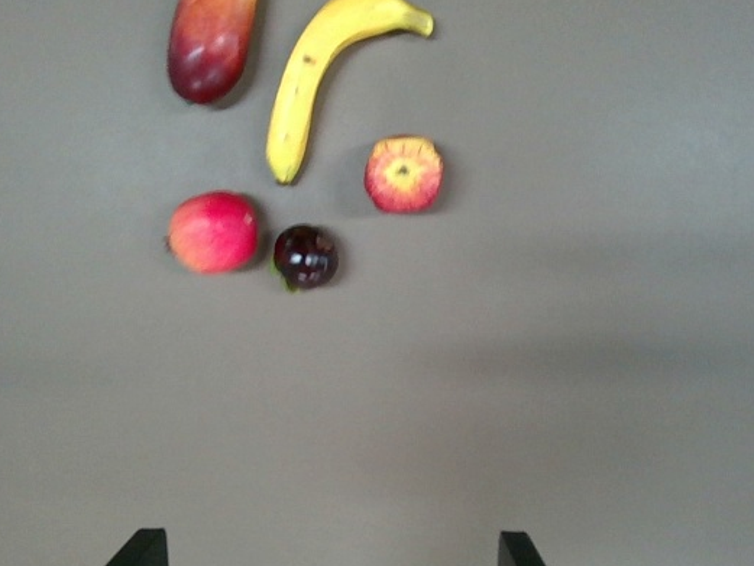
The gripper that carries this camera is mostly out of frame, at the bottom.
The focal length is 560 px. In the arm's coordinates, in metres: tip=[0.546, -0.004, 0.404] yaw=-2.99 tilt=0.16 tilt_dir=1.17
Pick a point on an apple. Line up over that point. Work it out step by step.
Apple: pixel (213, 239)
Spot straight below the gripper: (391, 319)
Offset right in the image: about -0.154 m
Offset up in the image: about 0.083 m
Image right, in the arm's axes = (cos(yaw), sin(yaw)) = (cos(-2.99), sin(-2.99)) = (-0.989, -0.151)
Image up, in the arm's axes = (-sin(yaw), cos(yaw)) = (0.151, -0.989)
Move = offset right * image right + offset up * image up = -0.154 * (-0.989, -0.151) + 0.083 * (0.151, -0.989) = (0.165, -0.059) m
New position = tip + move = (0.546, -0.004) + (0.165, -0.059) = (0.711, -0.063) m
Length of the move = sqrt(0.165^2 + (-0.059)^2) = 0.175 m
Lined up to begin with (within 0.02 m)? 0.175 >= 0.02, so no
